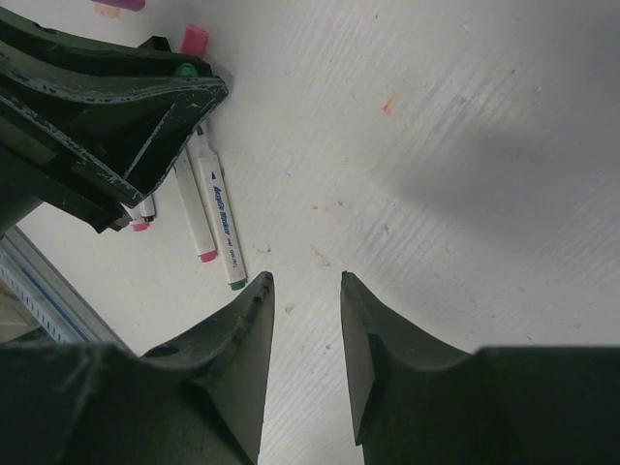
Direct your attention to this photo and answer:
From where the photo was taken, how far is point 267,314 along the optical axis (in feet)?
0.41

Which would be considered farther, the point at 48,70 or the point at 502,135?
the point at 502,135

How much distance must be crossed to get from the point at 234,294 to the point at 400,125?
6.58 inches

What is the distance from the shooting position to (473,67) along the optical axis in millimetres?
160

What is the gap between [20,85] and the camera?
0.13 meters

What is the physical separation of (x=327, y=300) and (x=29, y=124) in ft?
0.56

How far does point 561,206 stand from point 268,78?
0.16 meters

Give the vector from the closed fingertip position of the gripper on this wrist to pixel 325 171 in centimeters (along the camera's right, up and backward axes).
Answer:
(0.9, 5.3, -6.1)

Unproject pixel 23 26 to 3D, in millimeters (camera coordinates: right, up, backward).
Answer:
(-120, 87, -157)

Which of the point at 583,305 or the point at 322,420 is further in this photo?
the point at 322,420

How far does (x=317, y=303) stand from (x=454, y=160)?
4.74 inches

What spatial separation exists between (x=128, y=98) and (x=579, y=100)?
189 millimetres

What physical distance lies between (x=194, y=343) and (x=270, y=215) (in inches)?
6.43

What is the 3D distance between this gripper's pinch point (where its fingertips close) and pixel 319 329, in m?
0.11

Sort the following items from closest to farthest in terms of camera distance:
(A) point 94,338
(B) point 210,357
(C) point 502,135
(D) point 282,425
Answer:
(B) point 210,357 < (C) point 502,135 < (D) point 282,425 < (A) point 94,338

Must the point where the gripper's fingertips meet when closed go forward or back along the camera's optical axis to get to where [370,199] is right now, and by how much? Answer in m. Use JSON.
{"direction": "forward", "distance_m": 0.052}

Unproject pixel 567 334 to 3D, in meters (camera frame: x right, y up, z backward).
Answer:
(0.119, -0.046, -0.174)

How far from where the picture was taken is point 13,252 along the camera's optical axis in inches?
17.94

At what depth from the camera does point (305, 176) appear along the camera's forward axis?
0.22m

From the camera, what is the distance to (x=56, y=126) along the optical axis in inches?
5.70

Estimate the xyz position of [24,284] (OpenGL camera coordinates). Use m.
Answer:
(-0.356, -0.061, -0.463)

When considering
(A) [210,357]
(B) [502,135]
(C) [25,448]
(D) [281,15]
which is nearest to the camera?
(C) [25,448]

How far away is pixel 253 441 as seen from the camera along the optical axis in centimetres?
9.5

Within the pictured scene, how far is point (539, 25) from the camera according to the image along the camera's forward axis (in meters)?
0.14

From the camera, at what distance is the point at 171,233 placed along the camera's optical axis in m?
0.29

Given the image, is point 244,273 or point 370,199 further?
point 244,273

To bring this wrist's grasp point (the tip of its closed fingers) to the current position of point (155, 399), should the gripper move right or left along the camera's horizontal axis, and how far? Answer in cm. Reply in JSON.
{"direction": "left", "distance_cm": 1.6}
